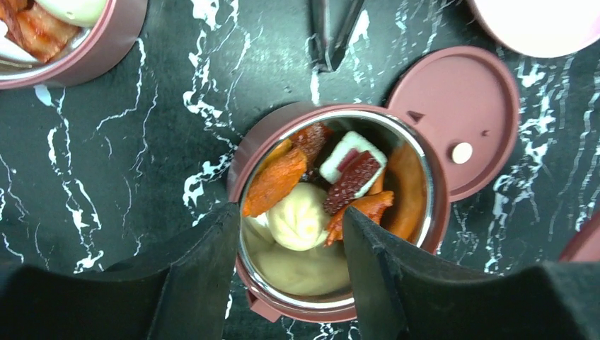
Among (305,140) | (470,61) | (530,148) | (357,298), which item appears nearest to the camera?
(357,298)

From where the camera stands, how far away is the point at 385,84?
27.0cm

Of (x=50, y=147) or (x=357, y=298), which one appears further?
(x=50, y=147)

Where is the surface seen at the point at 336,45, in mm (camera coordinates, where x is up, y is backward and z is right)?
(104, -250, 34)

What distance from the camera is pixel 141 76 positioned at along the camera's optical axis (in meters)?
0.225

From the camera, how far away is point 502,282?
0.133 feet

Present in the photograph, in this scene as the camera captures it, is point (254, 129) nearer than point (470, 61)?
Yes

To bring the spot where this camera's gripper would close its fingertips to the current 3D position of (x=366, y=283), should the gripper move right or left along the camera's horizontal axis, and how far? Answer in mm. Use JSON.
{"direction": "right", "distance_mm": 26}

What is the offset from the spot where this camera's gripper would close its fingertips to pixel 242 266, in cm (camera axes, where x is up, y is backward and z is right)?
(-4.0, -3.8, -3.0)

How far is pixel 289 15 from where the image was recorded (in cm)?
23.7

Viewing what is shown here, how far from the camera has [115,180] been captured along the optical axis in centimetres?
24.1

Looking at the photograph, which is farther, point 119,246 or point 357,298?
point 119,246

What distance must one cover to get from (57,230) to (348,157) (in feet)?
0.774

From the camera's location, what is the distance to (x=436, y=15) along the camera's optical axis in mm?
264

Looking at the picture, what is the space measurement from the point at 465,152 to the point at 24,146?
37.1cm

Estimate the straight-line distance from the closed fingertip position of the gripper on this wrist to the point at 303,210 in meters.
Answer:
0.095

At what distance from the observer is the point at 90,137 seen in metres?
0.228

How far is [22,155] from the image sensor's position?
221 mm

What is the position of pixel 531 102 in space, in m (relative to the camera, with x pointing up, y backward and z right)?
(0.073, -0.312, 0.245)

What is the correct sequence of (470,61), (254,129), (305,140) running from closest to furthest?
1. (254,129)
2. (305,140)
3. (470,61)

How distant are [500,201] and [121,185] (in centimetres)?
38.2

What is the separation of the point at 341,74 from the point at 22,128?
245 millimetres

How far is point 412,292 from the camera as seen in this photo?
6.2 cm

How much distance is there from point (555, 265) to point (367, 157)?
0.613ft

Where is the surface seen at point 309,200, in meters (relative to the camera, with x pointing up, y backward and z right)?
(-0.022, -0.245, 0.012)

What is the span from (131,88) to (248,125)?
91 mm

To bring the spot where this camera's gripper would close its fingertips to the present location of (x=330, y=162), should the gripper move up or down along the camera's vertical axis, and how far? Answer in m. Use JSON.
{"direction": "up", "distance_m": 0.025}
